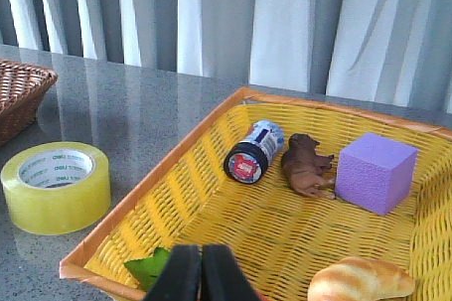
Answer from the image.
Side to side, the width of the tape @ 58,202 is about 10.7 cm.
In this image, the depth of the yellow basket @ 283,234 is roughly 51.1 cm.
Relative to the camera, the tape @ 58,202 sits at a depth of 50.2 cm.
